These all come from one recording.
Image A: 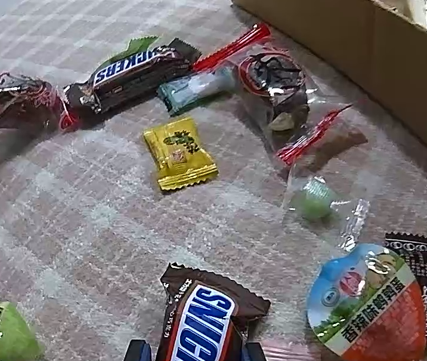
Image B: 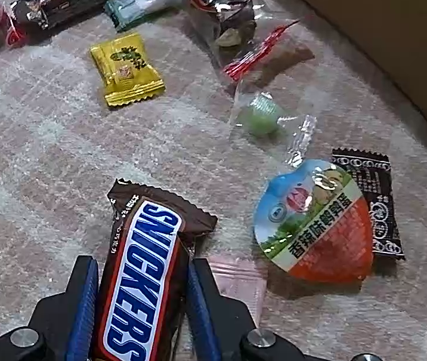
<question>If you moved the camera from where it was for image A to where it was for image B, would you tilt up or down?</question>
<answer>down</answer>
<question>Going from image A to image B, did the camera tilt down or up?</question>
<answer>down</answer>
